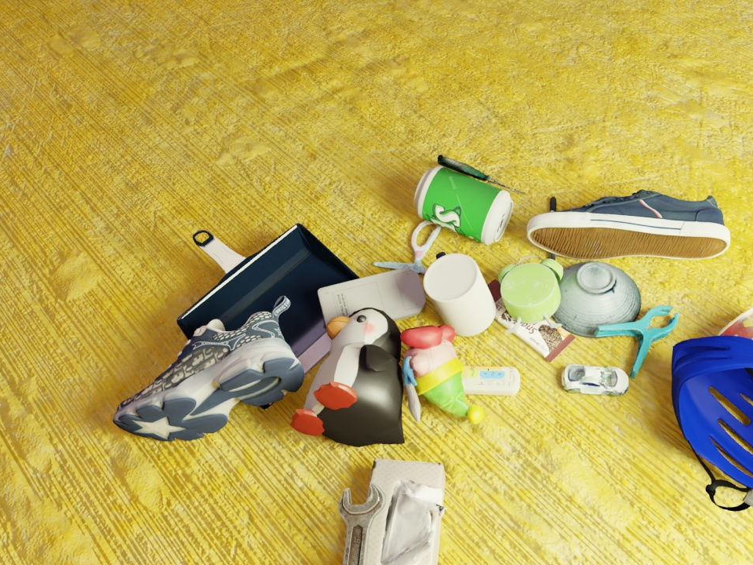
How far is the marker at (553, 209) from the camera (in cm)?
113.1
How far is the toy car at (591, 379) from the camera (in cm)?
95.8
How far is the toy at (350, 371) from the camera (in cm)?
95.2
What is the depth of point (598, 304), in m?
1.002
